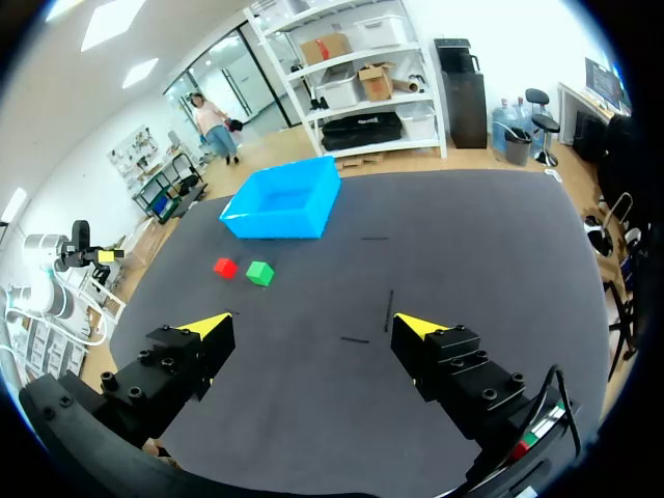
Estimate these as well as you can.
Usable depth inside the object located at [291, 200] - 7 cm
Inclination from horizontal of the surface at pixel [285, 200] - 5°
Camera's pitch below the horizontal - 46°
